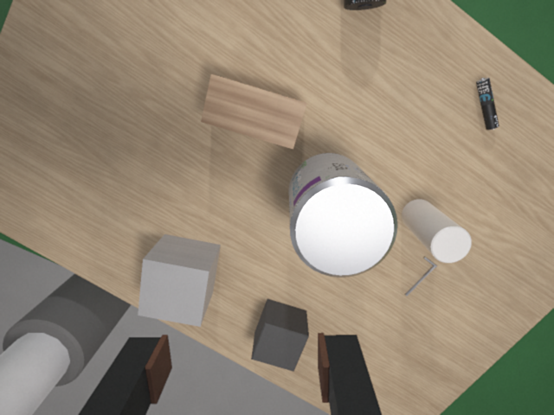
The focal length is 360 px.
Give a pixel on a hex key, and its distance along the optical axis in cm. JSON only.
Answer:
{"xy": [424, 276], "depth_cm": 36.9}

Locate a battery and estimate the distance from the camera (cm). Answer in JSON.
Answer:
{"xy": [487, 103], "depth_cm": 30.9}

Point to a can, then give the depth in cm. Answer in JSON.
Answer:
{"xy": [339, 217], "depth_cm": 23.8}

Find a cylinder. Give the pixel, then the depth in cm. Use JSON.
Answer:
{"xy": [436, 231], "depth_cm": 27.8}

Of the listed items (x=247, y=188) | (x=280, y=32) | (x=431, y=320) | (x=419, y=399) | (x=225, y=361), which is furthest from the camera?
(x=225, y=361)

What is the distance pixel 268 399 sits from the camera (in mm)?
1474

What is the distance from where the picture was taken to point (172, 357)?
142.1 centimetres

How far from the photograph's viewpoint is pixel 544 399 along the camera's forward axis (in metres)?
0.417

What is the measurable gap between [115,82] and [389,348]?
393mm

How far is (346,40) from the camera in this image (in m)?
0.305

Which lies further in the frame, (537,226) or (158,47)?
(537,226)

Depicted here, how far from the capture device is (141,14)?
303mm

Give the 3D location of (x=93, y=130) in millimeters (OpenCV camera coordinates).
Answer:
(-173, -73, 334)

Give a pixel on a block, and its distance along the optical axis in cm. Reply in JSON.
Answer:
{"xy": [253, 111], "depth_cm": 28.3}

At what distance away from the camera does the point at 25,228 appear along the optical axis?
1.203 feet

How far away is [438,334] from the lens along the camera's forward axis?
1.288 feet

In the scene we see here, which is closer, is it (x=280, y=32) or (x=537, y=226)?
(x=280, y=32)

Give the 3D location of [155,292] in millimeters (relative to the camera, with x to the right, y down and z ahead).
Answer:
(-109, 76, 319)

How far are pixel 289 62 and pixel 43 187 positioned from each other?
26.8cm

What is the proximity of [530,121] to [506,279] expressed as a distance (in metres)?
0.161

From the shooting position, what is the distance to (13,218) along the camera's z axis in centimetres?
36.4

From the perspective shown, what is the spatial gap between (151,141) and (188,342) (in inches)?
48.76
